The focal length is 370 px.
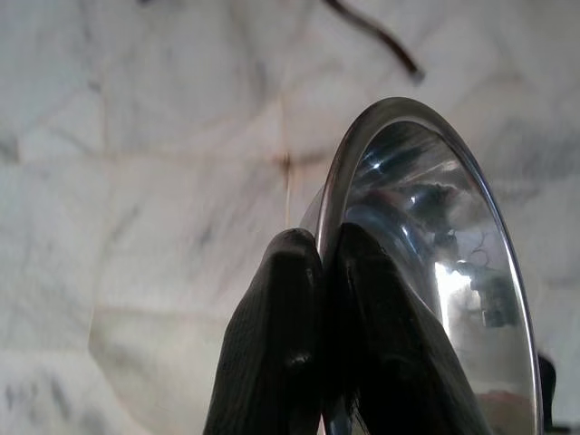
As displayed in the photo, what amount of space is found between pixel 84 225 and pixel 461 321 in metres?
0.807

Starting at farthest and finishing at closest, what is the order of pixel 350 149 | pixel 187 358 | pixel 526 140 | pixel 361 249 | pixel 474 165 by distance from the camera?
pixel 526 140
pixel 187 358
pixel 474 165
pixel 350 149
pixel 361 249

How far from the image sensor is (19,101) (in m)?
0.860

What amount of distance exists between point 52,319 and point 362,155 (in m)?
0.859

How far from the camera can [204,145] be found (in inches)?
31.62

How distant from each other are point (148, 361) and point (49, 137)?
56.0cm

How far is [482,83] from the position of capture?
2.660ft

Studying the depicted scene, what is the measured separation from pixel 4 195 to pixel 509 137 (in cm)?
113.7

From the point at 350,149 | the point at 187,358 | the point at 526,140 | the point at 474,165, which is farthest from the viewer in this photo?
the point at 526,140

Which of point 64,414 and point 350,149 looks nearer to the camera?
point 350,149

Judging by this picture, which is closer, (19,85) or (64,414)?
(64,414)

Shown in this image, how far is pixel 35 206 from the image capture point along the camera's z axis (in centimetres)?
82.0

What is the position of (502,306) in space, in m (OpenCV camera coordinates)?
(0.114, 0.048, 0.202)

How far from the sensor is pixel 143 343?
0.719 m

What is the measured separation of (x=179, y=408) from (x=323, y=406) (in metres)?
0.736

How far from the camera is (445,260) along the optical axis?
0.204 metres

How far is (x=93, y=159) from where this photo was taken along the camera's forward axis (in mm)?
824

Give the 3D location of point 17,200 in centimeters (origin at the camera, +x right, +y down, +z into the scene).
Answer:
(-62.7, -4.4, 82.7)

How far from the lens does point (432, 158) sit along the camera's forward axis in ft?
0.573

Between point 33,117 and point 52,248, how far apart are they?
320 mm

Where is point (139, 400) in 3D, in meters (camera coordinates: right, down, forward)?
(-0.298, 0.346, 0.704)

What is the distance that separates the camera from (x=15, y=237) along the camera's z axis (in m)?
0.810
